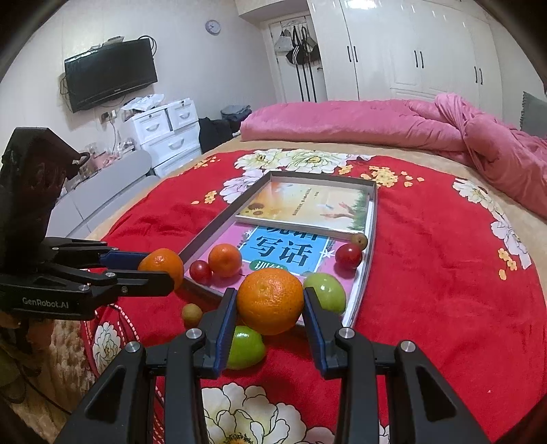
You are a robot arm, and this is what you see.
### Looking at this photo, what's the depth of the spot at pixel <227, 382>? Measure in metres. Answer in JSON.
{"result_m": 0.161}

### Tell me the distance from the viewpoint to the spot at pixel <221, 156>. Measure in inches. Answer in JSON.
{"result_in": 25.9}

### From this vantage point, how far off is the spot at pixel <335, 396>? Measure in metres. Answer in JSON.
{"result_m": 0.133}

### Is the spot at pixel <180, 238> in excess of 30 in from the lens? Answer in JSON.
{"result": false}

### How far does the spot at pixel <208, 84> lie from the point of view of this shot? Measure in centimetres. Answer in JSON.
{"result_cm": 179.4}

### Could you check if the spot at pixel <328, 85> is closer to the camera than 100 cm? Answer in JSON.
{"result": false}

